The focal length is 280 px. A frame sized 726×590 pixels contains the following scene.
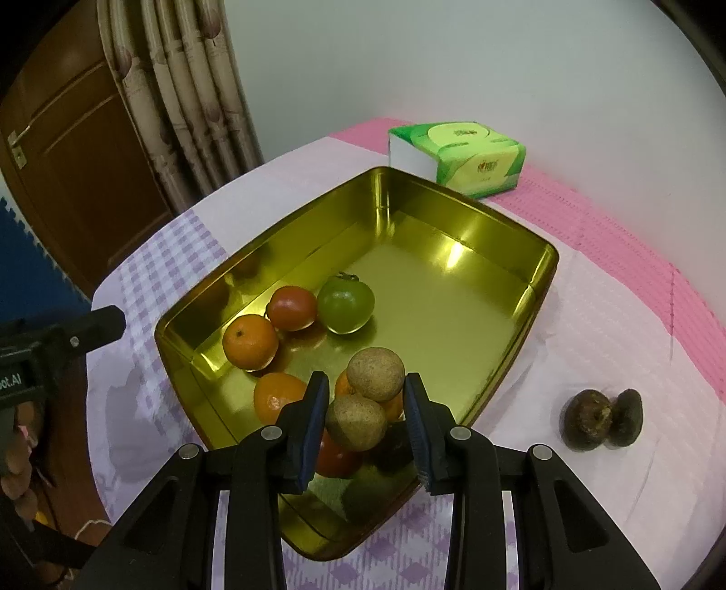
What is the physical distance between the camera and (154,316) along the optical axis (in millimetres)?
217

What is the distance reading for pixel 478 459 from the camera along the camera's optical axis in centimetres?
6.3

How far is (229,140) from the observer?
0.828m

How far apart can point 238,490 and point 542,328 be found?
213mm

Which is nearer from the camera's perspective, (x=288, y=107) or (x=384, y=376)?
(x=384, y=376)

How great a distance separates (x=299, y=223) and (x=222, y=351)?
0.375 ft

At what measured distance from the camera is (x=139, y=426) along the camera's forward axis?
156 mm

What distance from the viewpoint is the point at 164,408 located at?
16.5 cm

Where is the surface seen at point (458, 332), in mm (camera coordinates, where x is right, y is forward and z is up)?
(65, 186, -17)

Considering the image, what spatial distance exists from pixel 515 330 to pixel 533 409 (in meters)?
0.059

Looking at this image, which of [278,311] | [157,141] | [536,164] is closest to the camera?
[278,311]

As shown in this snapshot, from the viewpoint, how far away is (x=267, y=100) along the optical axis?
679 mm

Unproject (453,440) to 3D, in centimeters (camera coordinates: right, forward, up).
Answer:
(2.6, 7.2, -3.8)

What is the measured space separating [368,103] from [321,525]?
2.119 ft

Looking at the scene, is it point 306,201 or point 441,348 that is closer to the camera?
point 441,348

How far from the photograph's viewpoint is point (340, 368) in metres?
0.179

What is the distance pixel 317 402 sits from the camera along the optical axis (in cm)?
9.6
